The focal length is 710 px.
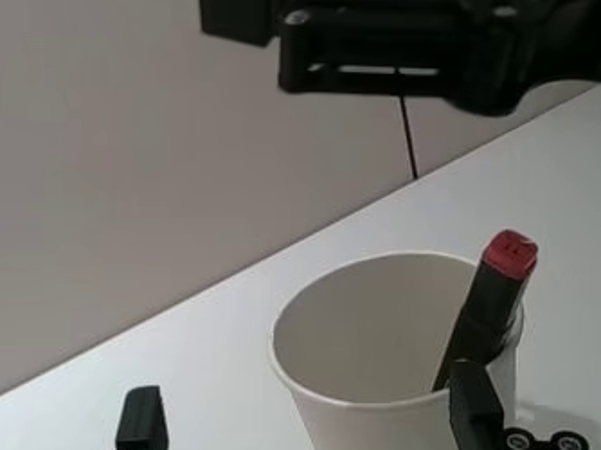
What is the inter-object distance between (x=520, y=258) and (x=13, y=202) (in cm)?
32.7

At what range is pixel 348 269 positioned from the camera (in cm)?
27.6

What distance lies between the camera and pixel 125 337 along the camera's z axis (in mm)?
480

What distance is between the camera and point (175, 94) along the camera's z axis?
0.456 metres

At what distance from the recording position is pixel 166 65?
0.447m

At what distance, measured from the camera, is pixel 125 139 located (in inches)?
17.64

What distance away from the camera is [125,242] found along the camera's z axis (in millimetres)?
470

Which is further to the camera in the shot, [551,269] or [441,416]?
[551,269]

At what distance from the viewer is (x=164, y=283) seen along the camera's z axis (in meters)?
0.496

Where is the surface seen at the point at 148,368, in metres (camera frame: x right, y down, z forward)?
(-0.094, 0.088, 0.444)

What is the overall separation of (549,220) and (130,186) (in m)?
0.284

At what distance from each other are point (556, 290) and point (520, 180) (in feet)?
0.477

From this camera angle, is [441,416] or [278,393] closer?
[441,416]

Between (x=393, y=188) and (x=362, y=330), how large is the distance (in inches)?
12.21

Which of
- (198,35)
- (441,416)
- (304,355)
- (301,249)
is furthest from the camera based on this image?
(301,249)

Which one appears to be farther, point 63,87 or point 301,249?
point 301,249

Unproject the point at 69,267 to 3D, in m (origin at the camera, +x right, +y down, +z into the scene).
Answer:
(-0.149, 0.027, 0.455)

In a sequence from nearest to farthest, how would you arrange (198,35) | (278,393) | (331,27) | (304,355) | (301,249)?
(331,27) < (304,355) < (278,393) < (198,35) < (301,249)

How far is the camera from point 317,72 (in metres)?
0.156

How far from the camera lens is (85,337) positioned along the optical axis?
0.476m

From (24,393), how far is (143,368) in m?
0.079

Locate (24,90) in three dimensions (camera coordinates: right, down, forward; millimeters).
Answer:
(-162, -79, 406)

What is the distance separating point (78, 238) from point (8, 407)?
4.39 inches
